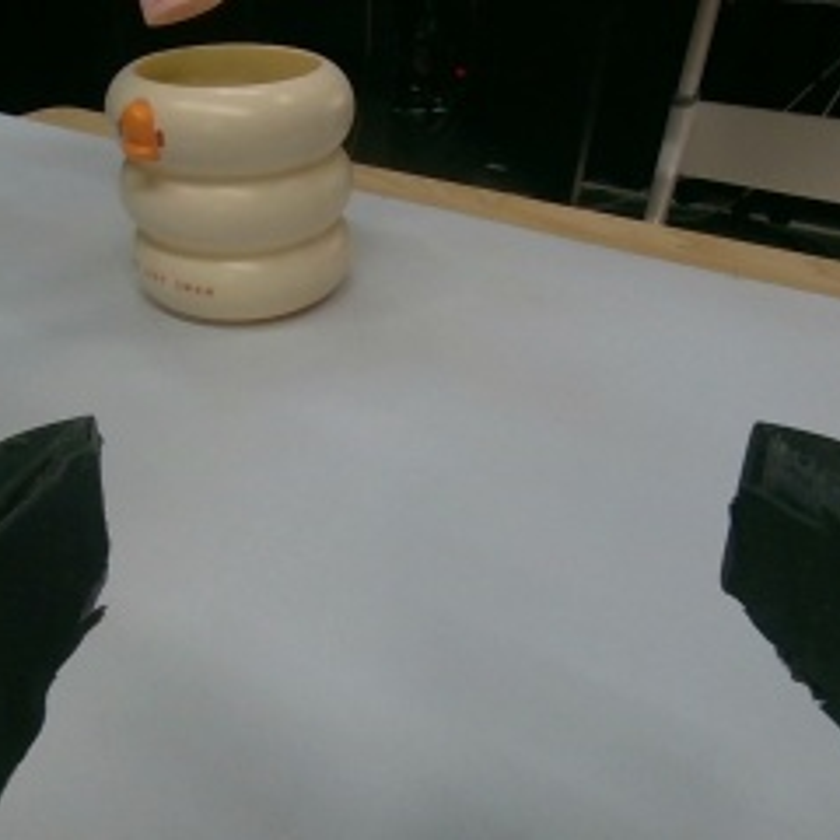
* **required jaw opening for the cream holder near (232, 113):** 9.4cm
